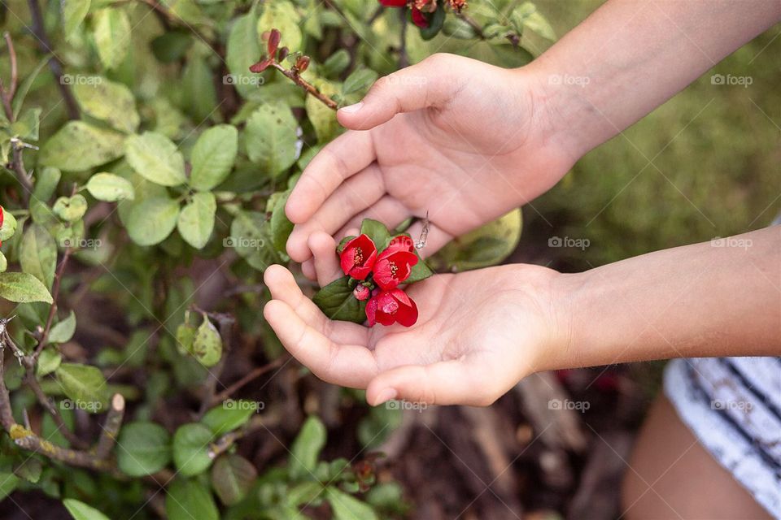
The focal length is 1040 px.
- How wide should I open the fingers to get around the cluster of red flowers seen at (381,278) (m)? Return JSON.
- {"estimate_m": 0.033}
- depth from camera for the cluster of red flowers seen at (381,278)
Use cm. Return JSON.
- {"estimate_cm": 48.1}
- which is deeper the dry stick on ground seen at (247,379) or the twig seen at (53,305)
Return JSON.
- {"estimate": "dry stick on ground"}
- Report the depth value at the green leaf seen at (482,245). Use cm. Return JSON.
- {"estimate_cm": 55.9}
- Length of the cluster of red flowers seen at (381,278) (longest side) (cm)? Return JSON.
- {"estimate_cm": 4.6}
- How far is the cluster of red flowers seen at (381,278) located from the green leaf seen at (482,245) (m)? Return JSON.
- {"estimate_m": 0.096}
